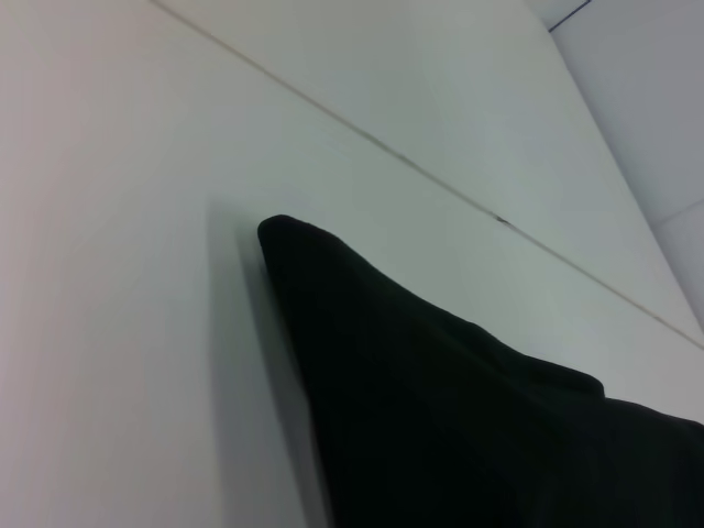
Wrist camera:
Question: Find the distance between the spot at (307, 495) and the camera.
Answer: roughly 20.6cm

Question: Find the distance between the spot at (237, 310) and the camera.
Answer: roughly 22.3cm

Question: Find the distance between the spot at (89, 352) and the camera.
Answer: roughly 17.5cm

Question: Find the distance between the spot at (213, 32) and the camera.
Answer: roughly 30.4cm

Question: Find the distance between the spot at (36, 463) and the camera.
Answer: roughly 15.0cm

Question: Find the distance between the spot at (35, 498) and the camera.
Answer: roughly 14.6cm

